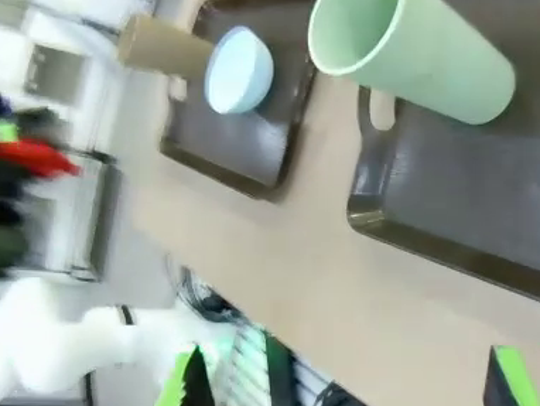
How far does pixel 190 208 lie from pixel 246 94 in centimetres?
26.8

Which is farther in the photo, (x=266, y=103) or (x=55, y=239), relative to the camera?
(x=55, y=239)

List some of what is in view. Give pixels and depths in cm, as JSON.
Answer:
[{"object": "green cup", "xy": [412, 40], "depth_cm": 29.6}]

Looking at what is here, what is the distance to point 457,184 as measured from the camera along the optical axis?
0.42 meters

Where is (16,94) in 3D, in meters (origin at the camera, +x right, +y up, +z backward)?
(-2.078, 0.879, -3.784)

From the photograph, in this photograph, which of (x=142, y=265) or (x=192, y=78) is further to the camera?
(x=142, y=265)

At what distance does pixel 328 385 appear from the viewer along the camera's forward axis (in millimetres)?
696

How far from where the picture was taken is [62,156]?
4.03m

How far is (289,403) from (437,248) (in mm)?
470

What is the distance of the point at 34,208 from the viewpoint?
13.386 feet

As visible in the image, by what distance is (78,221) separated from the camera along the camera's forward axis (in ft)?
14.11

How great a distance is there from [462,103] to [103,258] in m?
4.04

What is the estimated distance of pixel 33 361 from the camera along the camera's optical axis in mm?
743

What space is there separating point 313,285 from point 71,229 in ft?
13.54

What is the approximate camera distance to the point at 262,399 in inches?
33.23

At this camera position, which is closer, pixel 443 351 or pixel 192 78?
pixel 443 351

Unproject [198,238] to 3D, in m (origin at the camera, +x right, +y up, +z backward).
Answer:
(-0.112, -0.054, -0.799)

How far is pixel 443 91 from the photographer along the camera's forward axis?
34.5 centimetres
